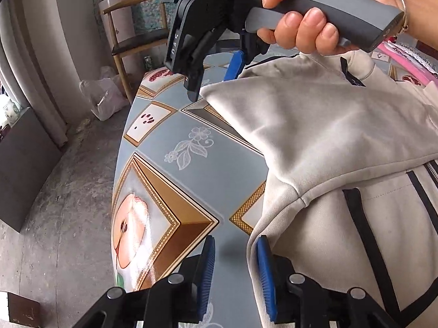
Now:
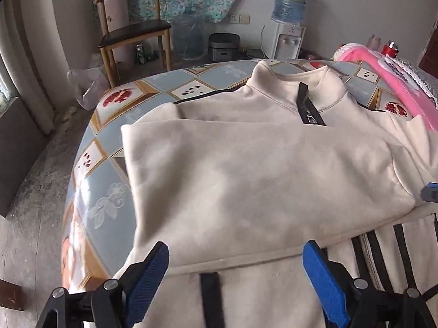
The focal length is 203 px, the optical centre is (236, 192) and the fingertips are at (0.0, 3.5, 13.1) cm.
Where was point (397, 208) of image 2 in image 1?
out of view
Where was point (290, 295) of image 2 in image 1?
[411, 206]
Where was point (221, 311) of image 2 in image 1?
[367, 227]
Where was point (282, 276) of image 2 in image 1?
[397, 192]
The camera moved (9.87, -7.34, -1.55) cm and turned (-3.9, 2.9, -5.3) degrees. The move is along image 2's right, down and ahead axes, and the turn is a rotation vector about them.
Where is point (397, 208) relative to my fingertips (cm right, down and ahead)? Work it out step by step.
In image 1: out of view, so can't triangulate
Depth ~ 20.1 cm
Right of the camera ~ 20.9 cm
Down from the camera ~ 2.2 cm
From the fingertips = (right, down, depth) - fingertips = (20.9, 2.2, 20.1) - (0.0, 3.5, 13.1) = (20.9, -1.3, 7.0) cm
Between the fingers? no
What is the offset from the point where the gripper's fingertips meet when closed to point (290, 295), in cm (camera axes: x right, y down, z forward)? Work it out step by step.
In image 1: (411, 206)
Lens distortion: too large to triangulate
Depth ~ 15.4 cm
Right of the camera ~ 4.7 cm
Down from the camera ~ 8.9 cm
From the fingertips = (right, down, depth) - fingertips = (4.7, 8.9, 15.4) - (0.0, 3.5, 13.1) = (4.7, 5.4, 2.3) cm
Between the fingers? no
